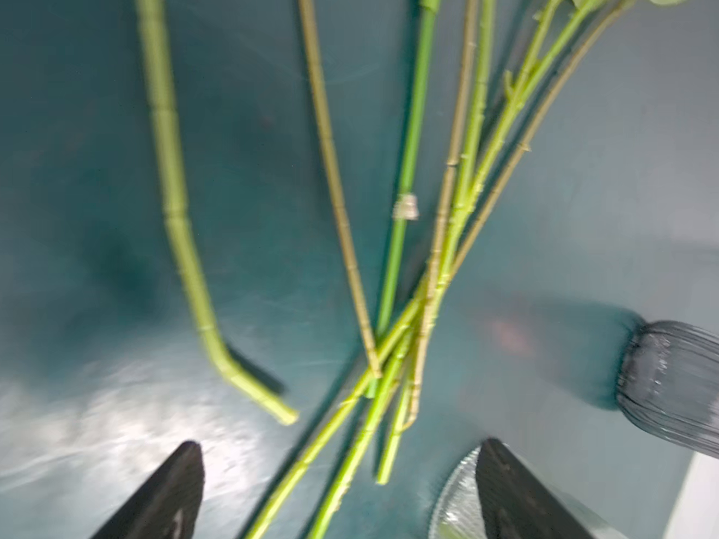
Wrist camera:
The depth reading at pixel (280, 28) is 12.2 centimetres.
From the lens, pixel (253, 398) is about 14.3 centimetres away.
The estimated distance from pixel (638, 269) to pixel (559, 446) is 16.3 centimetres.
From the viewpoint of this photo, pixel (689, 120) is 34.7 centimetres away.
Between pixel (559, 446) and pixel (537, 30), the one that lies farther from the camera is pixel (559, 446).
